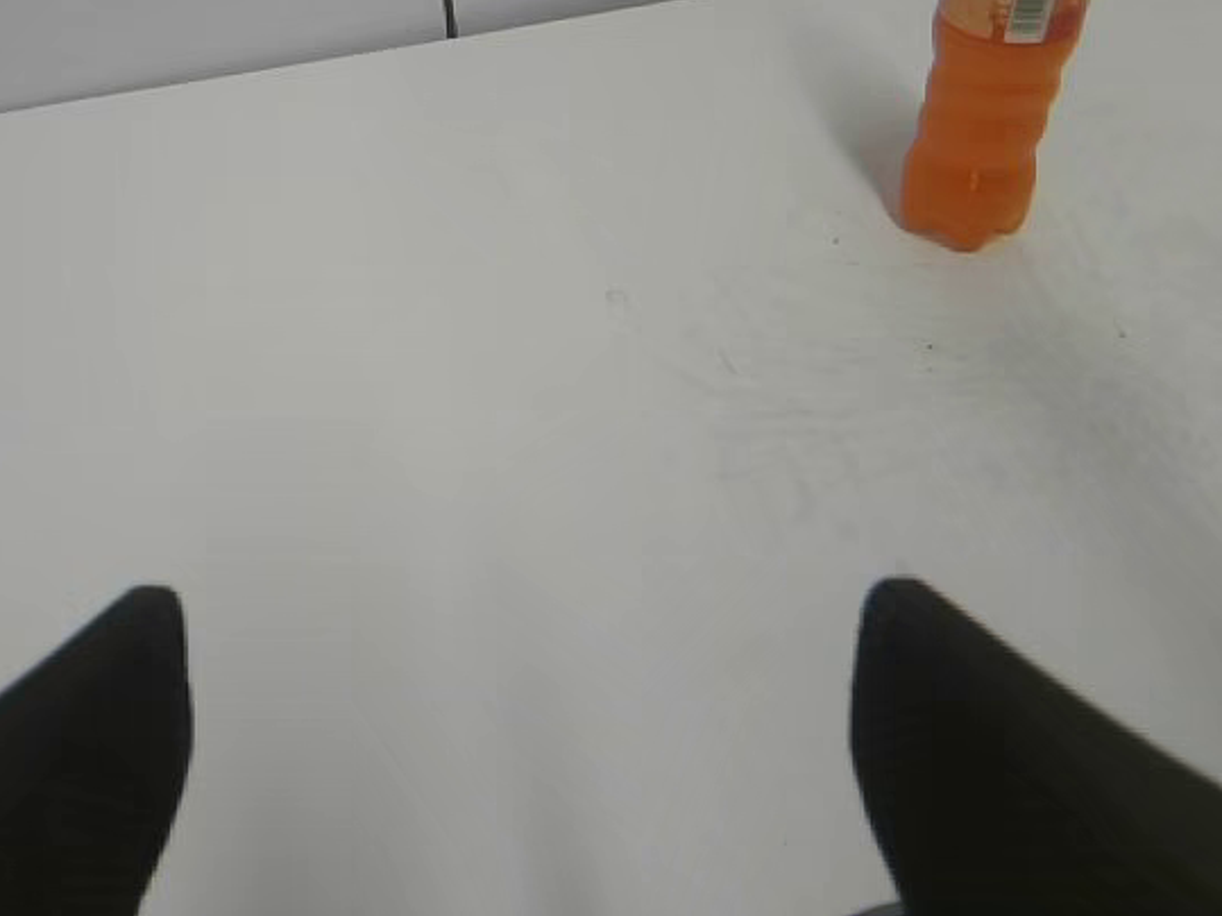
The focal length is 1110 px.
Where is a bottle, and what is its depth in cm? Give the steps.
Position in the image: (996, 82)
Edge pixels: (938, 14), (1070, 53)
Size in the image = √((1070 - 938)² + (53 - 14)²) = 138 px
True size ≈ 5.7 cm
Distance from the camera = focal length · true size / size in the image = 1110 · 5.7 / 138 = 45.8 cm
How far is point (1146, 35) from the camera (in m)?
0.670
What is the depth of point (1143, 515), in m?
0.423
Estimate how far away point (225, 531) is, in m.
0.452
